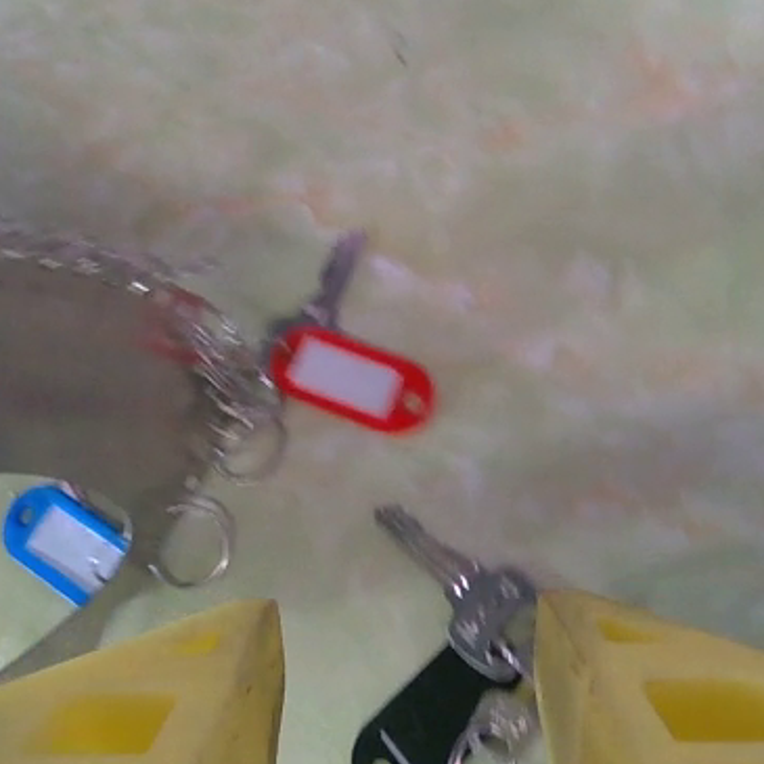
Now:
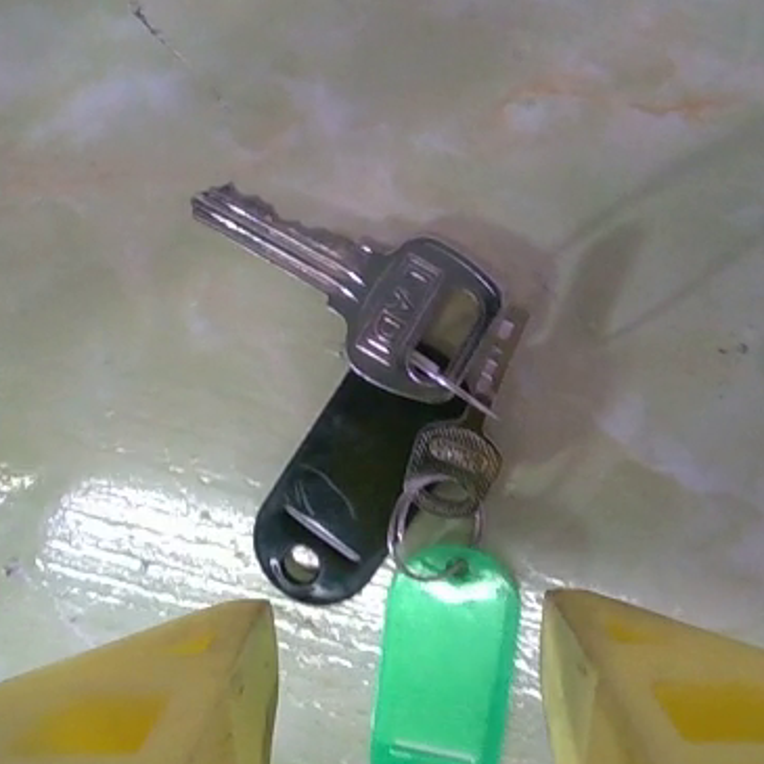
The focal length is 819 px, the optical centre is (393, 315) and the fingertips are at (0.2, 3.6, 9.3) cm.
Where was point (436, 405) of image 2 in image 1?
[499, 682]
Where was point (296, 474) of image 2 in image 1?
[392, 709]
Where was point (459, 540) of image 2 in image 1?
out of view
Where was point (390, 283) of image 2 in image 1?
[486, 592]
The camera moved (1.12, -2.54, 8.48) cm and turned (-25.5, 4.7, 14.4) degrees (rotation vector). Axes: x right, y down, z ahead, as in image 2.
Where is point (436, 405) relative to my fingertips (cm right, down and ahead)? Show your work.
Same point in image 1: (499, 682)
Lens distortion: small
Corrected for the turn = (499, 682) rotated by (25.5, -4.7, -14.4) degrees = (461, 272)
Disparity in y = 272 − 405 = -133 px
Pixels from centre = 272 − 315 = -43 px
Depth = (focal length × move down − pixels from centre × move ahead) / disparity = (819 × (-2.54) − (-43) × 8.48) / (-133) = (-2080.26 − (-364.64)) / (-133) = -1715.62 / (-133) = 12.9 cm
Right of the camera = (x − centre x) × depth / focal length = (436 − 393) × 12.9 / 819 = 0.7 cm
Down from the camera = (y − centre y) × depth / focal length = (405 − 315) × 12.9 / 819 = 1.4 cm
Offset = (right, down, depth) − fingertips = (0.7, 1.4, 12.9) − (0.2, 3.6, 9.3) = (0.5, -2.2, 3.6) cm
Is that point where the fingertips would close? no
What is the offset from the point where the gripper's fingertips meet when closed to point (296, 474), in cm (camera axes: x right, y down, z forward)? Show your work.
Same point in image 1: (392, 709)
Lens distortion: small
Corrected for the turn = (392, 709) rotated by (25.5, -4.7, -14.4) degrees = (373, 318)
Disparity in y = 318 − 474 = -156 px
Pixels from centre = 318 − 315 = 3 px
Depth = (focal length × move down − pixels from centre × move ahead) / disparity = (819 × (-2.54) − 3 × 8.48) / (-156) = (-2080.26 − 25.44) / (-156) = -2105.7 / (-156) = 13.5 cm
Right of the camera = (x − centre x) × depth / focal length = (296 − 393) × 13.5 / 819 = -1.6 cm
Down from the camera = (y − centre y) × depth / focal length = (474 − 315) × 13.5 / 819 = 2.6 cm
Offset = (right, down, depth) − fingertips = (-1.6, 2.6, 13.5) − (0.2, 3.6, 9.3) = (-1.8, -1.0, 4.2) cm
Is that point where the fingertips would close? no
